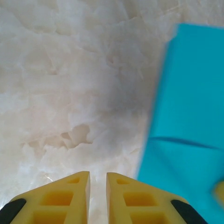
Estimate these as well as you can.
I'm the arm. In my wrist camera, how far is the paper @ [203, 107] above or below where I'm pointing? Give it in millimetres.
Target offset 9 millimeters up.
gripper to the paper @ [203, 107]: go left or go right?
I'd say right.
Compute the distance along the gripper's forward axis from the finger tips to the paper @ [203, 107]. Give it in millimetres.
Still 72 millimeters.
